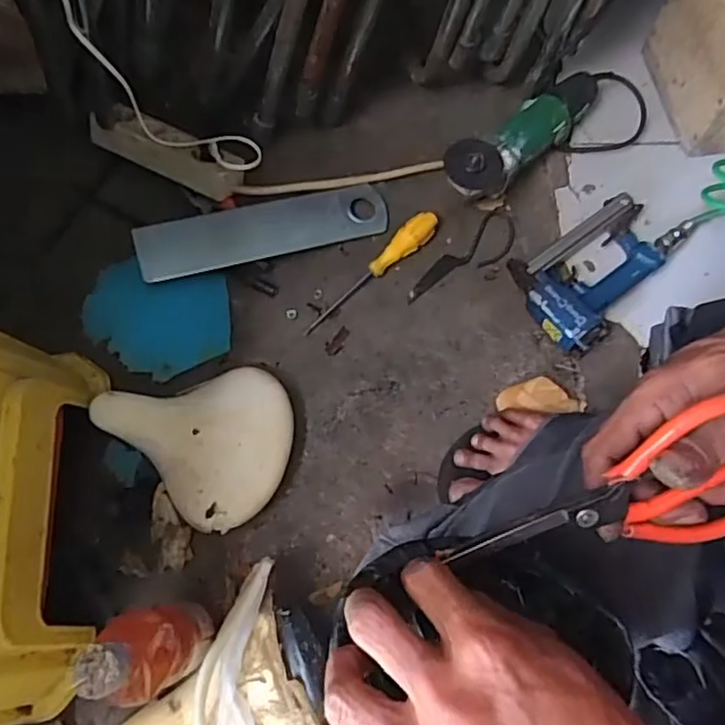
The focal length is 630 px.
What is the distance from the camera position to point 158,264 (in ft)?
2.41

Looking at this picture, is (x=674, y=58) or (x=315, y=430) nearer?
(x=315, y=430)

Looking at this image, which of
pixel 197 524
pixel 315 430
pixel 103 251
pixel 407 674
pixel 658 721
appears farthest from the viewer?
pixel 103 251

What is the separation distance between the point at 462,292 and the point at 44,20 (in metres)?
0.55

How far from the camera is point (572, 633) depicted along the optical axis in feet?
0.99

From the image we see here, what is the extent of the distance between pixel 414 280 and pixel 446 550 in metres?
0.49

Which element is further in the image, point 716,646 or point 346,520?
point 346,520

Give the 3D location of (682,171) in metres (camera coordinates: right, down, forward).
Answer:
(0.427, -0.255, 0.827)

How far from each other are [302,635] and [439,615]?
0.34 metres

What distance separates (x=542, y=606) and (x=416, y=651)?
9.4 centimetres

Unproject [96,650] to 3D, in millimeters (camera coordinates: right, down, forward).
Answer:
(-181, 196, 434)

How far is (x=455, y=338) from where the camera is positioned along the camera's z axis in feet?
2.50

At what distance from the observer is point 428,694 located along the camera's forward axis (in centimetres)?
24.2

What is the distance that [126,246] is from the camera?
2.660 feet

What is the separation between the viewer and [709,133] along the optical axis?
787 millimetres

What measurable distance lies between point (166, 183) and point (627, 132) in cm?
61.3

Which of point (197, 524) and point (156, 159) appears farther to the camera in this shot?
point (156, 159)

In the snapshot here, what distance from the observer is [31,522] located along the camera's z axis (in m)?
0.54

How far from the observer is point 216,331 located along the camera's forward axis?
747 mm

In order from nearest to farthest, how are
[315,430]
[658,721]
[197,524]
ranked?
[658,721] → [197,524] → [315,430]

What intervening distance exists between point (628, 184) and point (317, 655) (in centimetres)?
68.1

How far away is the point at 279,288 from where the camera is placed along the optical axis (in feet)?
2.54

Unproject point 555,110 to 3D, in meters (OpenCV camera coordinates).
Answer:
(0.246, -0.322, 0.792)
